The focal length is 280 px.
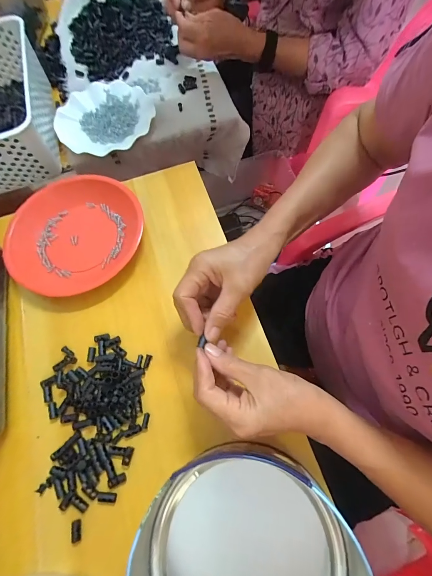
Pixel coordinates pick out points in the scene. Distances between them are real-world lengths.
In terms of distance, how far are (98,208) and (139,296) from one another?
17.3 cm

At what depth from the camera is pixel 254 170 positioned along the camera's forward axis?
0.776 metres

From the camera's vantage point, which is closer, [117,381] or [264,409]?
[264,409]

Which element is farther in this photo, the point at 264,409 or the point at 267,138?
the point at 267,138

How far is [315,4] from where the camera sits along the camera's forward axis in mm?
480

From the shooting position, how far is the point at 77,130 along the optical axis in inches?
21.25

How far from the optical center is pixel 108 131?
52.5 centimetres

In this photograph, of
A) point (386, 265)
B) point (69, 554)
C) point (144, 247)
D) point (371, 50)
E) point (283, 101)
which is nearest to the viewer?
point (386, 265)

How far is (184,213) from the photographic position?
1.405 ft

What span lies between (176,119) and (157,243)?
0.300 meters

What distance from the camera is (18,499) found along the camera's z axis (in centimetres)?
29.9

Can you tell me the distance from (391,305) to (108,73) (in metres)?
0.708

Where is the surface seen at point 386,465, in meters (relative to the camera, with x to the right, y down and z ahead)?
(0.147, 0.153, 0.238)

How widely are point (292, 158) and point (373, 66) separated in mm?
245

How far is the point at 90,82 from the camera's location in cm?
59.3

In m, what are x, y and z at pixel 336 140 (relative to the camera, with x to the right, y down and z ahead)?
(0.147, -0.180, 0.336)

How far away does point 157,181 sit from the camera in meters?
0.445

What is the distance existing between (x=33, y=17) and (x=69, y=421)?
0.939 m

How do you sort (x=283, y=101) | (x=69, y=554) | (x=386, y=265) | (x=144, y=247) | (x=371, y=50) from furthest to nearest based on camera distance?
(x=283, y=101), (x=371, y=50), (x=144, y=247), (x=69, y=554), (x=386, y=265)

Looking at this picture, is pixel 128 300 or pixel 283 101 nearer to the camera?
pixel 128 300

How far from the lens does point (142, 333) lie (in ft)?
1.167

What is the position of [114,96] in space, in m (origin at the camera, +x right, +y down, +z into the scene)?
(-0.205, -0.384, 0.554)

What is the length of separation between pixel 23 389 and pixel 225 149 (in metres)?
0.562
